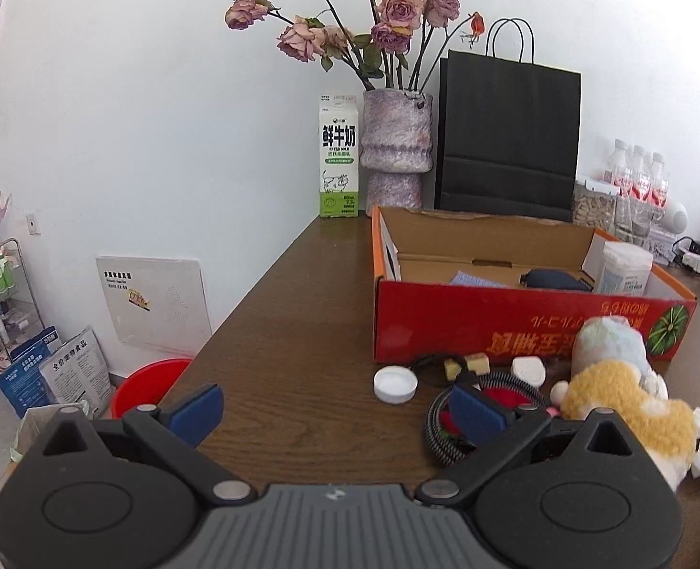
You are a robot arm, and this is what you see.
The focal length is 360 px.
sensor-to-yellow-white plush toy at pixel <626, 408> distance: 14.4 centimeters
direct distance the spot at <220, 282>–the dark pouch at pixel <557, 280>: 78.9 centimeters
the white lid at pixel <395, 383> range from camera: 23.4 centimeters
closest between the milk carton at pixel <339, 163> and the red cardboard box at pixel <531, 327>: the red cardboard box
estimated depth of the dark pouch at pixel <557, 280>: 34.3 centimeters
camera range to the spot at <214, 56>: 64.8 centimeters
